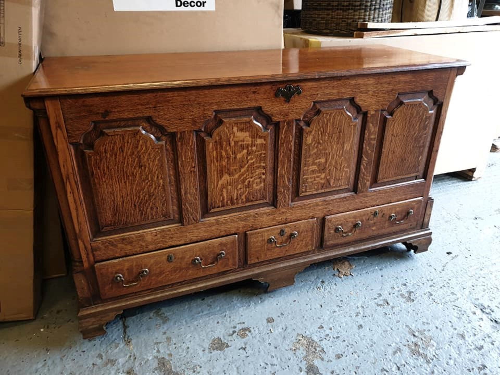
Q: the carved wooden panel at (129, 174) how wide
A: About 1.0 feet, judging by the image.
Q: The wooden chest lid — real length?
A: Roughly 4.6 feet at its longest.
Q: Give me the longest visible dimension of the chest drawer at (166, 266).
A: About 1.5 feet, I think.
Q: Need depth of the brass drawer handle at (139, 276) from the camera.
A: Roughly 6.0 feet.
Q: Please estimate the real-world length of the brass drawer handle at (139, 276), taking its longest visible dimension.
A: It's about 0.4 feet long.
